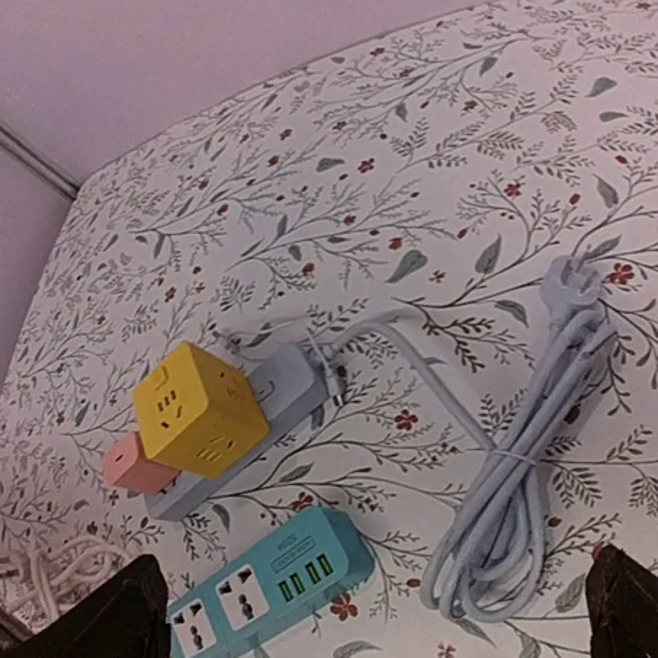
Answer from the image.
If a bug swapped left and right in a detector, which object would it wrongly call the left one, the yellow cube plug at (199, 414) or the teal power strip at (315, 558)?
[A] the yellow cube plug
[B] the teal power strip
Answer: [B]
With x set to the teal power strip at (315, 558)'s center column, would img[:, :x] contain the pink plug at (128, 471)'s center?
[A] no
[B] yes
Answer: [B]
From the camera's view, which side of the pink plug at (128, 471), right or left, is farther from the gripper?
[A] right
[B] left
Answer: [B]
